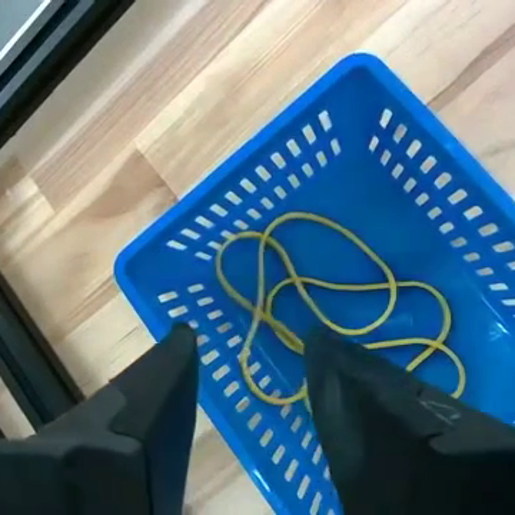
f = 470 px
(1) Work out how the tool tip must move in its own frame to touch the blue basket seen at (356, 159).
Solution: 50 mm to the right, 30 mm up, 98 mm forward
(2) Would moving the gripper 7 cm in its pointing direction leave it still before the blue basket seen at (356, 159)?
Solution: yep
